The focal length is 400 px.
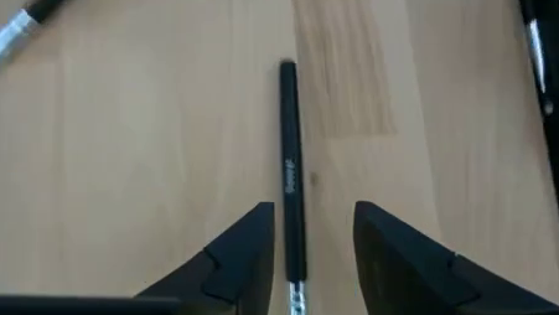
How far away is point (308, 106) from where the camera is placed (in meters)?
0.162

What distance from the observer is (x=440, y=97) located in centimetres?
16.6

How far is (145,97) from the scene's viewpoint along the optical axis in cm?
15.9

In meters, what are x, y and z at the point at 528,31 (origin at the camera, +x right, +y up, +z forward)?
(0.107, 0.054, 0.172)

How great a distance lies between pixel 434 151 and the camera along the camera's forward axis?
6.40 inches

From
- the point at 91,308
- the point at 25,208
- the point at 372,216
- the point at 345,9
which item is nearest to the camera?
the point at 91,308

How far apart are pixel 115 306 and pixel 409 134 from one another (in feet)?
0.478

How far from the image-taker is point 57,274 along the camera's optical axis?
0.481 ft

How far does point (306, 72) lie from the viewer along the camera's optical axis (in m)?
0.164

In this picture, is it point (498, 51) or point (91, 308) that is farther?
point (498, 51)

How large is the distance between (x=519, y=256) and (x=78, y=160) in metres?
0.176

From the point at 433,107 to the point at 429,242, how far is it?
100 millimetres

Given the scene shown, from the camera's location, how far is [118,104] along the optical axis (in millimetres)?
157

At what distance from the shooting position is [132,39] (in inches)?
6.37

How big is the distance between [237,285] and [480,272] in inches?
1.57

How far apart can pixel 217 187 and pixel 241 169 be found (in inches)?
0.46

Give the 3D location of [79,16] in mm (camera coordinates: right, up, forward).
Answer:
(-82, 58, 162)

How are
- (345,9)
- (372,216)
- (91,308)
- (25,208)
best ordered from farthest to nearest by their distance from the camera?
(345,9) → (25,208) → (372,216) → (91,308)

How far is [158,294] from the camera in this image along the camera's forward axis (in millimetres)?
62

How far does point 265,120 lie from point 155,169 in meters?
0.047

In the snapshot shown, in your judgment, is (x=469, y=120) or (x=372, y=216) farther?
(x=469, y=120)

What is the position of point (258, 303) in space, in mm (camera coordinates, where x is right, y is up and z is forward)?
(-4, -30, 82)

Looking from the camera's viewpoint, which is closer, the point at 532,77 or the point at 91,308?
the point at 91,308
